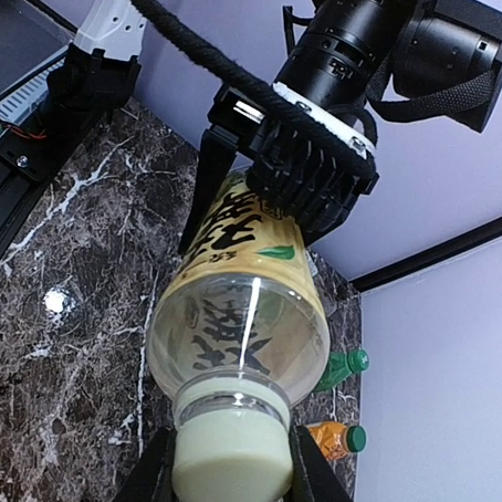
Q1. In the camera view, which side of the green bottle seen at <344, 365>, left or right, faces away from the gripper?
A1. Right.

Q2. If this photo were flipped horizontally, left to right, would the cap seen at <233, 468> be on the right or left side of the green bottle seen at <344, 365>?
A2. Right.

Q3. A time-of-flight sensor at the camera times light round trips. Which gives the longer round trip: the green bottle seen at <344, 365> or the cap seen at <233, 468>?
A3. The green bottle.

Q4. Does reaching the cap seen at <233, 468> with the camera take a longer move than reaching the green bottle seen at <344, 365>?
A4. No.

